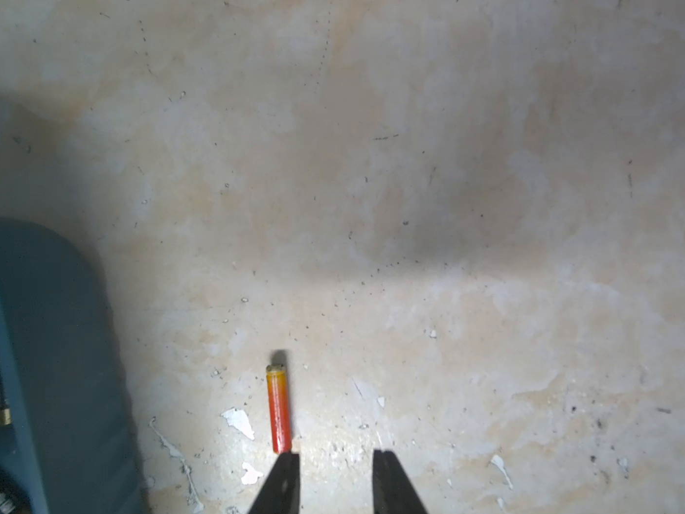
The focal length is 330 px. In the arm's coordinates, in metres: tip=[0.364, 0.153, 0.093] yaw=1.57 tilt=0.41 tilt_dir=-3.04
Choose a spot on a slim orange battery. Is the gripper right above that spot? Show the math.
Slim orange battery: at (277, 382)
Spot straight below the gripper: (328, 378)
Gap right in the image ≈ -0.026 m
Gap up in the image ≈ 0.001 m
Image right, in the arm's axes = (cos(yaw), sin(yaw)) = (cos(1.57), sin(1.57)) = (0.001, 1.000)
Image up, in the arm's axes = (-sin(yaw), cos(yaw)) = (-1.000, 0.001)
Move = gap right * image right + gap up * image up = -0.026 * (0.001, 1.000) + 0.001 * (-1.000, 0.001) = (-0.001, -0.026) m
Goal = tip + move = (0.364, 0.153) + (-0.001, -0.026) = (0.363, 0.127) m
Length of the move = sqrt((-0.001)^2 + (-0.026)^2) = 0.026 m
Lined up (within 0.02 m)? 0.026 >= 0.02, so no
